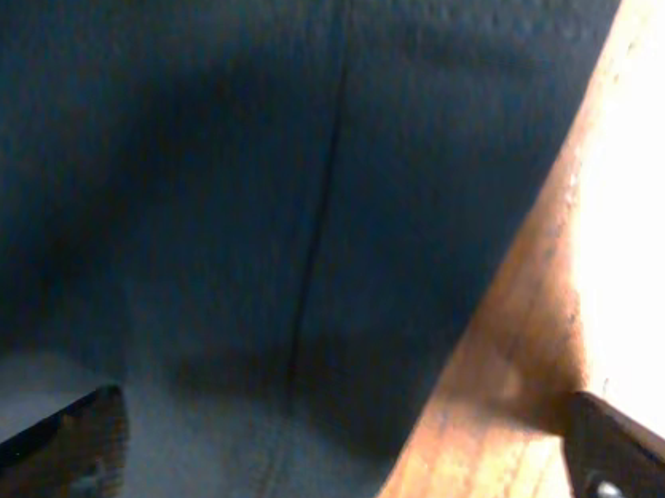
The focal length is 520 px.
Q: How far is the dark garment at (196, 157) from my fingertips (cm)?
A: 5.5 cm.
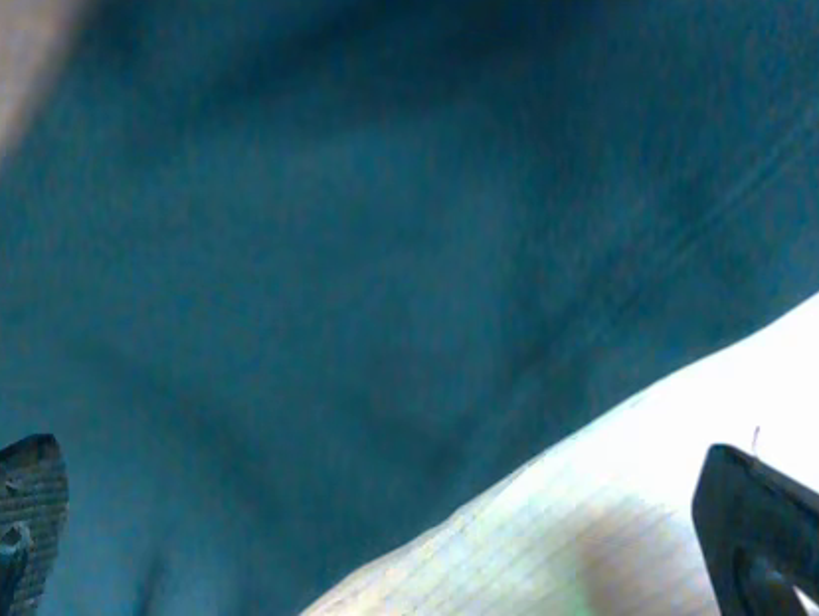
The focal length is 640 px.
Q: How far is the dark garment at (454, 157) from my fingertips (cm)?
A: 6.5 cm.
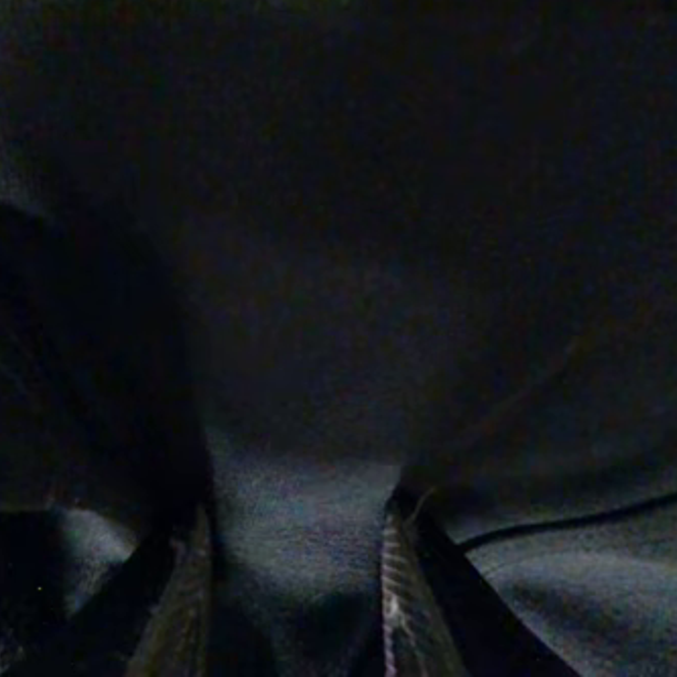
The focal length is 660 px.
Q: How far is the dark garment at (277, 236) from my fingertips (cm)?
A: 4.6 cm.
